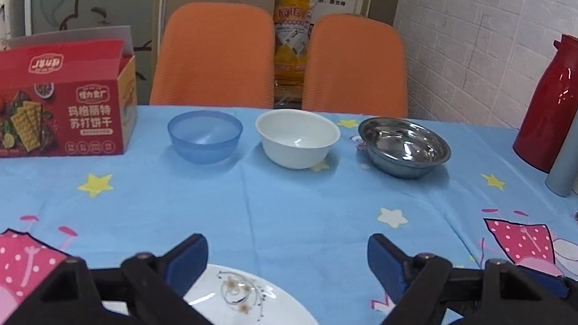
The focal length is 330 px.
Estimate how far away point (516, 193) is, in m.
0.47
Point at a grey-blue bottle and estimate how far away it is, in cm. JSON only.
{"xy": [573, 149], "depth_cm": 45.0}
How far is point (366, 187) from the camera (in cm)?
42.7
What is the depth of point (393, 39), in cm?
105.8
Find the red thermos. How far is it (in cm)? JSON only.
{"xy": [558, 104], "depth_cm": 51.7}
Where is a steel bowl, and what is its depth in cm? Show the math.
Position in the image: (405, 146)
Edge pixels: (358, 128), (440, 166)
Apparent size = √((440 - 358)² + (166 - 128)²) = 90 px
Real size ≈ 13.1 cm
Distance = focal length × real size / apparent size = 330 × 13.1 / 90 = 48.0 cm
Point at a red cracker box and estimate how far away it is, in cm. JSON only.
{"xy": [62, 100], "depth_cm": 33.6}
